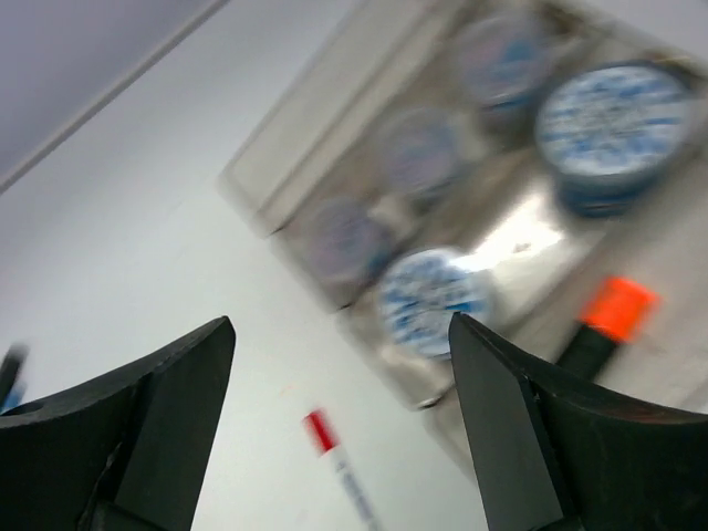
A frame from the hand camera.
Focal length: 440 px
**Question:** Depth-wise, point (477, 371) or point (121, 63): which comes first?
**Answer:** Point (477, 371) is in front.

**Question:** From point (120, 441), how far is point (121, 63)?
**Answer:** That's roughly 61.1 centimeters.

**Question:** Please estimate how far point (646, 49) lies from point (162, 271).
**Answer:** The distance is about 43.9 centimeters.

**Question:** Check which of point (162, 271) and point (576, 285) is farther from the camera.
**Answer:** Looks like point (162, 271).

